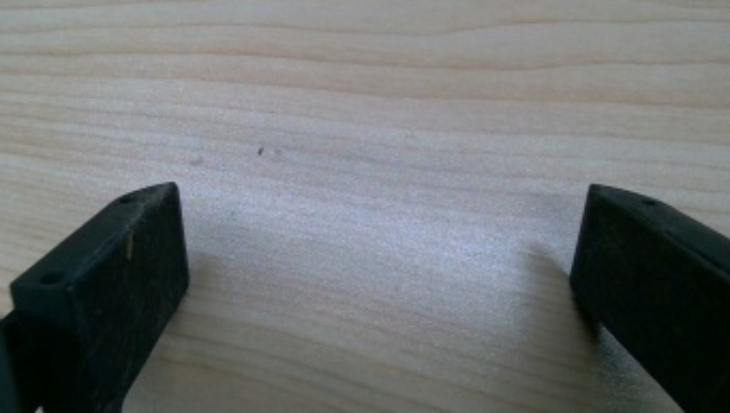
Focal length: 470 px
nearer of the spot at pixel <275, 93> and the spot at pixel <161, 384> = the spot at pixel <161, 384>
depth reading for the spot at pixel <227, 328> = 4 inches
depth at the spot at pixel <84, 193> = 4 inches
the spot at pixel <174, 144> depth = 4 inches
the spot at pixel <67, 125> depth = 4 inches
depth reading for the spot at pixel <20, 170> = 4 inches
